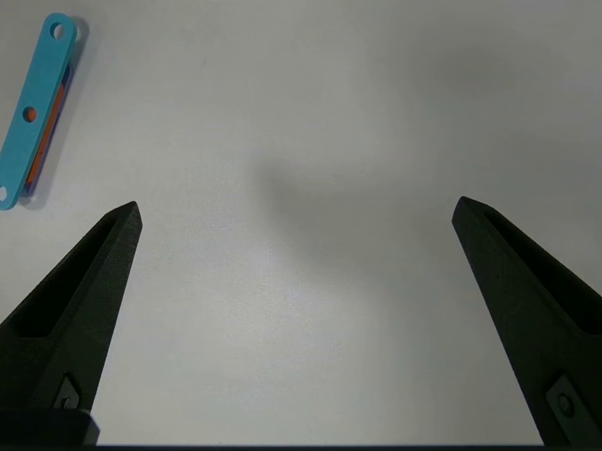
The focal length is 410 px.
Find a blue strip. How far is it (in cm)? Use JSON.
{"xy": [52, 51], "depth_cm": 23.0}
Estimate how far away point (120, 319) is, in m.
0.241
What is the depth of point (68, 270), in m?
0.093
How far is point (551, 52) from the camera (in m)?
0.197
